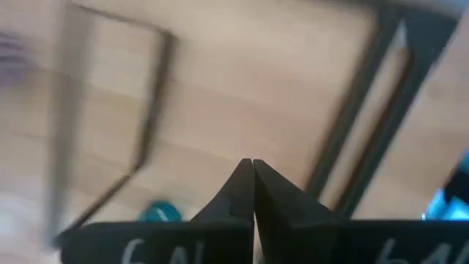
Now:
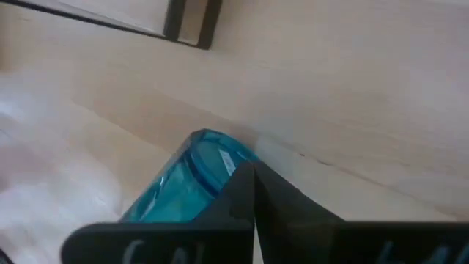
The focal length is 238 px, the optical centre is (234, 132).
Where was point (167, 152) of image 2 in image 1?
[132, 210]
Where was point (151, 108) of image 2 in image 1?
[120, 189]
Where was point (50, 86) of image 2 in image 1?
[31, 174]
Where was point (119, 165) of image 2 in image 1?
[98, 218]
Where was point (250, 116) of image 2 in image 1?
[174, 194]
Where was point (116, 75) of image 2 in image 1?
[93, 171]
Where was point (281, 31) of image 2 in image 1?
[185, 164]
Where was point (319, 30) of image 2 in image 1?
[199, 165]
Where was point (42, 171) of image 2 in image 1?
[23, 228]
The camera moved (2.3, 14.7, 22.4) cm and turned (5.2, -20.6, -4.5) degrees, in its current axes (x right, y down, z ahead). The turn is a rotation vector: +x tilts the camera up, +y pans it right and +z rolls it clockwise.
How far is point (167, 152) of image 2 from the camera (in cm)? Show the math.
Match in image 1: (132, 210)
Lens distortion: small
With the camera's turn undone = (132, 210) rotated by (-5.2, 20.6, 4.5) degrees = (215, 222)
Parallax in y = 222 − 152 = 70 px
Pixels from centre = 222 − 132 = 90 px
Depth = (focal length × move down − pixels from centre × move ahead) ÷ parallax = (238 × 14.7 − 90 × 22.4) ÷ 70 = (3498.6 − 2016) ÷ 70 = 1482.6 ÷ 70 = 21.2 cm
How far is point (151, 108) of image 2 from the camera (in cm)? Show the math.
Match in image 1: (120, 189)
Lens distortion: small
With the camera's turn undone = (120, 189) rotated by (-5.2, 20.6, 4.5) degrees = (207, 200)
Parallax in y = 200 − 108 = 92 px
Pixels from centre = 200 − 132 = 68 px
Depth = (focal length × move down − pixels from centre × move ahead) ÷ parallax = (238 × 14.7 − 68 × 22.4) ÷ 92 = (3498.6 − 1523.2) ÷ 92 = 1975.4 ÷ 92 = 21.5 cm
